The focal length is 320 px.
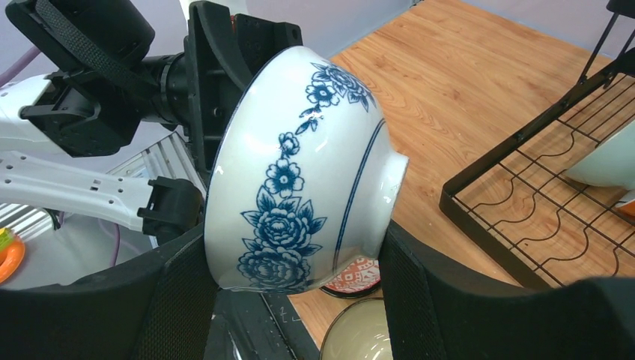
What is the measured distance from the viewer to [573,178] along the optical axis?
1.421 ft

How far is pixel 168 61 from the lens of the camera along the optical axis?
0.770 ft

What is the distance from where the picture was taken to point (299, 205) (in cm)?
10.4

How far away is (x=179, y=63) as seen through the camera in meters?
0.23

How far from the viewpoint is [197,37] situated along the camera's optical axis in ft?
0.59

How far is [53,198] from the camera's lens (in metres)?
0.40

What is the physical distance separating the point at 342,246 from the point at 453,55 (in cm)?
68.9

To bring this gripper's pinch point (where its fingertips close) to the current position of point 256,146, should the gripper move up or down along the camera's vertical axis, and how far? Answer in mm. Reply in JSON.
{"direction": "up", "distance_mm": 29}

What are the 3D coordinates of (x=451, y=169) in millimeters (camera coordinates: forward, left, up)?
(530, -225, 15)

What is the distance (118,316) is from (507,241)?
493 mm

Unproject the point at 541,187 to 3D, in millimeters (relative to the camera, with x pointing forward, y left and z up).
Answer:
(470, -333, -14)

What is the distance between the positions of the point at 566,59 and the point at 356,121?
0.70m

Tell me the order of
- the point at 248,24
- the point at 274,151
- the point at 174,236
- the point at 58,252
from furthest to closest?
the point at 58,252
the point at 174,236
the point at 248,24
the point at 274,151

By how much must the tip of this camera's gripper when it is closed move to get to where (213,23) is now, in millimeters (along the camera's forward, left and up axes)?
(28, 50, 105)

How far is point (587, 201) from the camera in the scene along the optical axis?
17.44 inches

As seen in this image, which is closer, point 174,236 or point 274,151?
point 274,151

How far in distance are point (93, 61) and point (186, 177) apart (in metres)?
0.47

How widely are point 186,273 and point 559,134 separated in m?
0.61

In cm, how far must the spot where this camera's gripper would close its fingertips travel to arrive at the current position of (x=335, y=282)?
27.8

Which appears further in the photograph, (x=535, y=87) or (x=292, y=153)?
(x=535, y=87)

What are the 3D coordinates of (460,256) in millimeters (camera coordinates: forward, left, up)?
(451, -206, -110)

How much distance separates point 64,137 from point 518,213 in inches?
21.83

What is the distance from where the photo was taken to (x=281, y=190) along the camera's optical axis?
0.10 meters

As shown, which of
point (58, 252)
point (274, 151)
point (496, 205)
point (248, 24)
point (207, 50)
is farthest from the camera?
point (58, 252)

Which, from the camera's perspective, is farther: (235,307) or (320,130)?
(235,307)

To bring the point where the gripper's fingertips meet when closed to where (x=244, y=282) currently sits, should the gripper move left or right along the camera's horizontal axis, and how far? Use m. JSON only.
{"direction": "left", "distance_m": 0.020}

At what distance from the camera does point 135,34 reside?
8.89 inches
